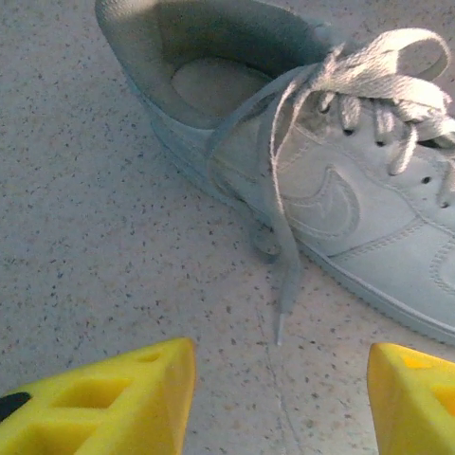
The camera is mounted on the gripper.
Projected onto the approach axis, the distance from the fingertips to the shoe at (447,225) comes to 2.9 inches.
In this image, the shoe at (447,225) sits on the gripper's right.
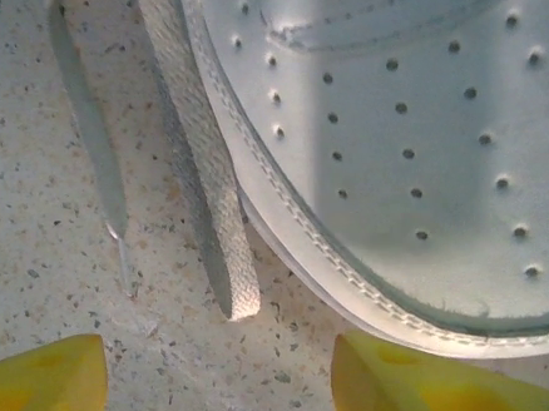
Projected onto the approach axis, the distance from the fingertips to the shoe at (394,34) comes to 0.5 inches.
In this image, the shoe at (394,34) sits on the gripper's right.
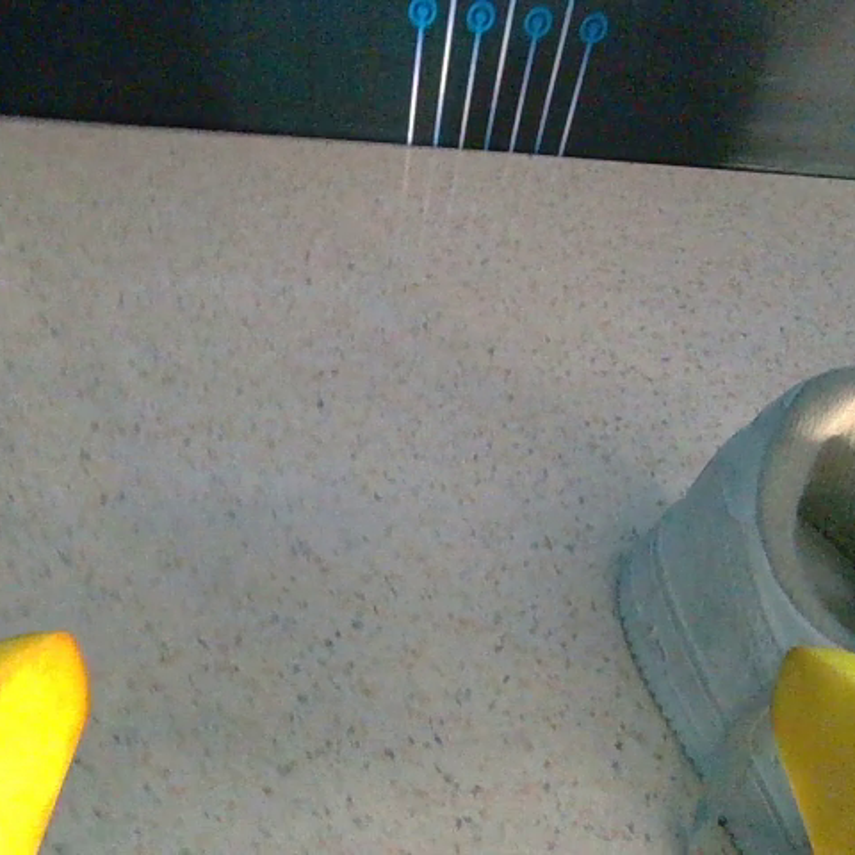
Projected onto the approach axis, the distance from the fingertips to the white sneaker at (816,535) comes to 5.2 inches.
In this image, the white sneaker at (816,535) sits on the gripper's right.
